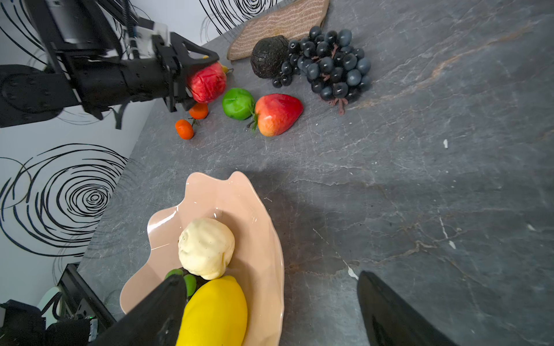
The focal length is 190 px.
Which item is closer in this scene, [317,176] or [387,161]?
[387,161]

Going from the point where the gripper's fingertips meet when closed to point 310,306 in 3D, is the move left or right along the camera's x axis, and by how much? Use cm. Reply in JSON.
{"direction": "right", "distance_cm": 4.2}

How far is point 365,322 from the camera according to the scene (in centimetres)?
8.8

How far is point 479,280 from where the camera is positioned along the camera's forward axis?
0.481 ft

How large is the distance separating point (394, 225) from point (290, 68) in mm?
261

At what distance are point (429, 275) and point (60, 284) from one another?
0.845m

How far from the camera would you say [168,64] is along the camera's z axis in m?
0.286

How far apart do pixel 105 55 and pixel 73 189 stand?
503 millimetres

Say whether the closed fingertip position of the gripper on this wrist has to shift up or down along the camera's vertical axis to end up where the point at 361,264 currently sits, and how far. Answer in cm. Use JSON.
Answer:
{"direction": "down", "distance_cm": 3.6}

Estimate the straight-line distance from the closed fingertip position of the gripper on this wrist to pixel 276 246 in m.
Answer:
0.082

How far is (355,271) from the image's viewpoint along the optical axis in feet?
0.625

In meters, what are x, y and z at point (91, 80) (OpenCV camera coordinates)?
(-0.239, -0.114, 0.257)

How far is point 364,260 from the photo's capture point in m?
0.190

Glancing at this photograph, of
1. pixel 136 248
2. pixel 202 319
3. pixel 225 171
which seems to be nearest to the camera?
pixel 202 319

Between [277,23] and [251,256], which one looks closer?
[251,256]

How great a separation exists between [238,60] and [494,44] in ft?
1.425

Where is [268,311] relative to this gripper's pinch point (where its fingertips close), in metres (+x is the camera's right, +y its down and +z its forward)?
(-0.002, 0.081, 0.100)

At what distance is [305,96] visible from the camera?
0.312m

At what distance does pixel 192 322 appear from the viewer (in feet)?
0.599

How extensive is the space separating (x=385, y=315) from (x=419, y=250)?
0.134 metres

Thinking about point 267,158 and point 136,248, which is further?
point 136,248

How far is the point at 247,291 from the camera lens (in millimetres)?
232

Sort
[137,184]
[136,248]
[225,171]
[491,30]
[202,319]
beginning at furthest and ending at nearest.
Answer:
[137,184]
[136,248]
[225,171]
[491,30]
[202,319]

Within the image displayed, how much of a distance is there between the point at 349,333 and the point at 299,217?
0.371ft

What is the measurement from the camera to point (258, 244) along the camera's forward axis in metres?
0.239

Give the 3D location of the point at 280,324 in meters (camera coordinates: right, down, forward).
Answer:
(0.008, 0.120, 0.162)

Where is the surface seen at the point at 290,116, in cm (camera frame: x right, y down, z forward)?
(2.8, -7.6, 28.2)
